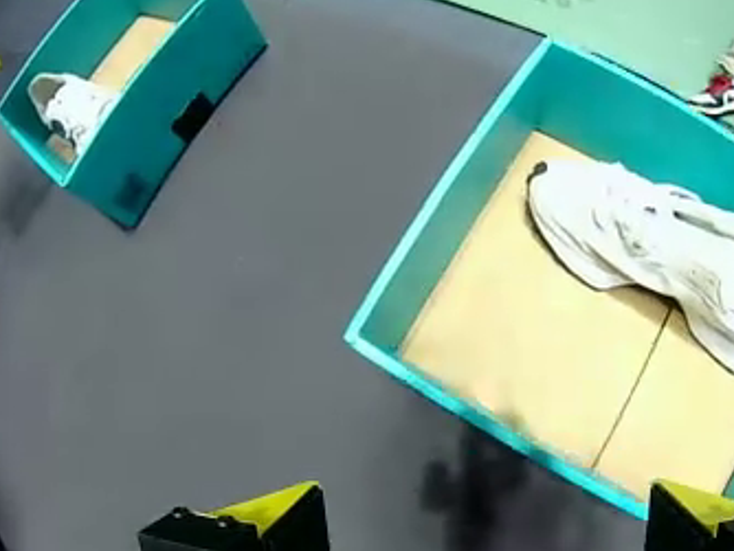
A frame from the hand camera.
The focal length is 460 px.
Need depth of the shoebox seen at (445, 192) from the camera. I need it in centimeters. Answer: Roughly 31.4 centimeters from the viewpoint.
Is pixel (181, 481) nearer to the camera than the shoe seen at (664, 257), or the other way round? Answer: I'd say the shoe seen at (664, 257).
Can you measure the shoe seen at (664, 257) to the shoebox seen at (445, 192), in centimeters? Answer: roughly 17.7 centimeters
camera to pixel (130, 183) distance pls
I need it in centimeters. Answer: I'd estimate 51.1 centimeters.
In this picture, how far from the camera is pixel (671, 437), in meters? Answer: That's 0.343 meters.
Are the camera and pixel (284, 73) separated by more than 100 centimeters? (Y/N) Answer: N.
